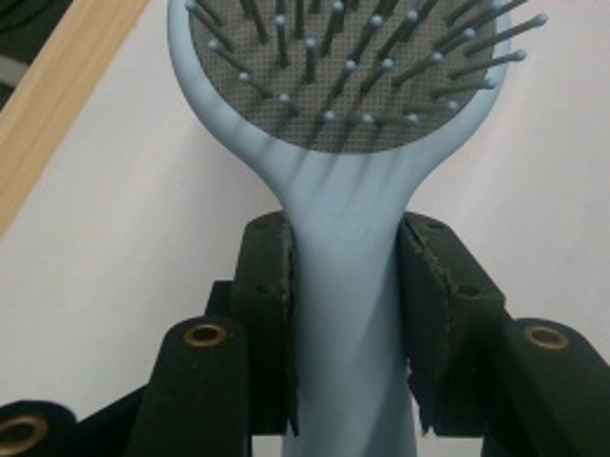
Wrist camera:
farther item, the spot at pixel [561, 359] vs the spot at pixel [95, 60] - The spot at pixel [95, 60].
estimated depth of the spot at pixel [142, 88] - 36 cm.
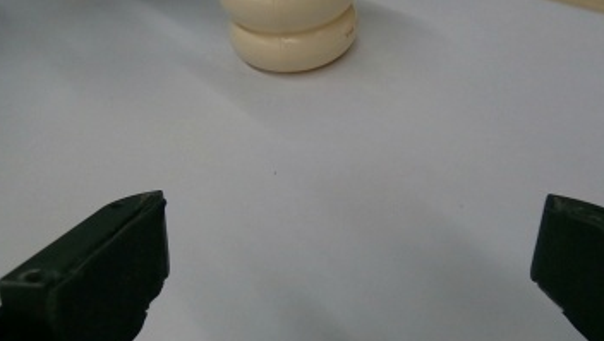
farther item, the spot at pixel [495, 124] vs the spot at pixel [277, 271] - The spot at pixel [495, 124].
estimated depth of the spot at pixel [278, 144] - 24 cm.
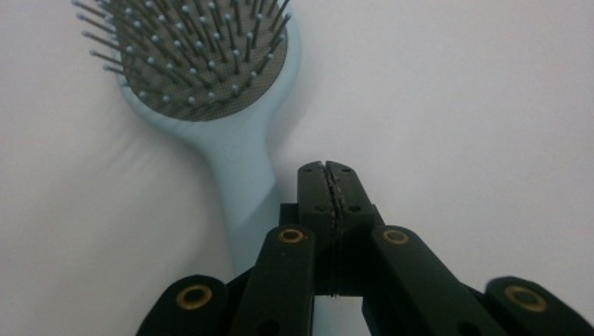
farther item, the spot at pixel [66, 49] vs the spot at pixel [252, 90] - The spot at pixel [66, 49].
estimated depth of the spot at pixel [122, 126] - 13 cm.
